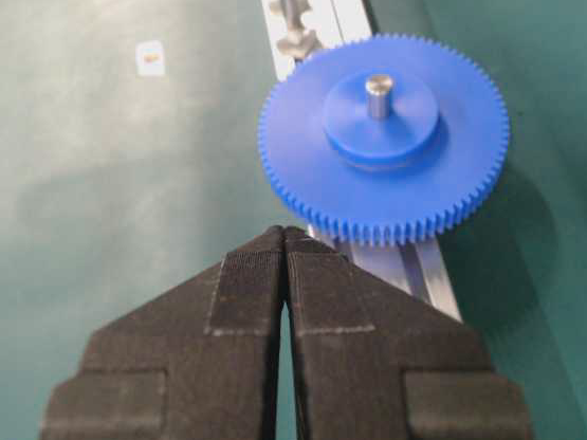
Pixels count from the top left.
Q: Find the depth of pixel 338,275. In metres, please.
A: roughly 0.119 m
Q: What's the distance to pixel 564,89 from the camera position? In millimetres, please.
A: roughly 403 mm
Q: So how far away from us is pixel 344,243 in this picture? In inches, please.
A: roughly 13.8 in
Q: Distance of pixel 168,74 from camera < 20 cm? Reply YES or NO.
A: NO
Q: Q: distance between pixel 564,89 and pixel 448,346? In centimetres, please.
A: roughly 35.4 cm
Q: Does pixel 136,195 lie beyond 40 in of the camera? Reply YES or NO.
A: NO
